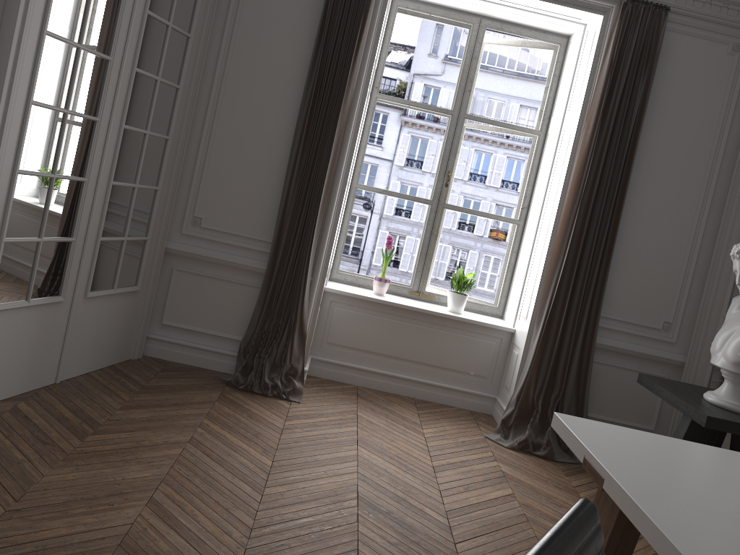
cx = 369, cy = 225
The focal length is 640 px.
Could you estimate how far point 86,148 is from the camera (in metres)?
3.43

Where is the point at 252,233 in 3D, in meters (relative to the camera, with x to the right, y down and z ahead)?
(-0.82, 0.05, 4.45)

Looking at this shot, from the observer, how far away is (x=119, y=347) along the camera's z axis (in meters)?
4.14

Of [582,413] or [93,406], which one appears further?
[582,413]

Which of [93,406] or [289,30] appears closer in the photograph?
[93,406]

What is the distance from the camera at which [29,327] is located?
3.32 meters

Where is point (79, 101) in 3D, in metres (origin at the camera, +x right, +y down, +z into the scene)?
(-1.50, -0.64, 3.30)

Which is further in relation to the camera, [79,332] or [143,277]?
[143,277]

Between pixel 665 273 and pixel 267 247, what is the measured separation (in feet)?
9.25

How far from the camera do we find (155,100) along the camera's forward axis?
3.88m

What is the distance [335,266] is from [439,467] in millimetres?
1931

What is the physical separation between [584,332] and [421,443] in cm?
140

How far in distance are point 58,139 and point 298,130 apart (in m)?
1.58

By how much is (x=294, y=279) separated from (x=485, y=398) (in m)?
1.78

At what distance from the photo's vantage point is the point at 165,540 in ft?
7.84

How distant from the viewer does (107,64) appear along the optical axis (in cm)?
343

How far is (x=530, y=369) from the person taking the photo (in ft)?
14.3

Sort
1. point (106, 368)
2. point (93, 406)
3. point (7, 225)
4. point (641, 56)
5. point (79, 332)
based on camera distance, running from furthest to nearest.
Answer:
point (641, 56), point (106, 368), point (79, 332), point (93, 406), point (7, 225)

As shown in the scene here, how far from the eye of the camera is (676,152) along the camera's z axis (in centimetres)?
449

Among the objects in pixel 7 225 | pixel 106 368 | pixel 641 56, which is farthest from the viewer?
pixel 641 56

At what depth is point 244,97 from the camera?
14.4 ft

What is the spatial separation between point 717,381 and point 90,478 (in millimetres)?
3800

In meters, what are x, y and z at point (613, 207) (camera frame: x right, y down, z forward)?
(1.68, -0.12, 4.42)
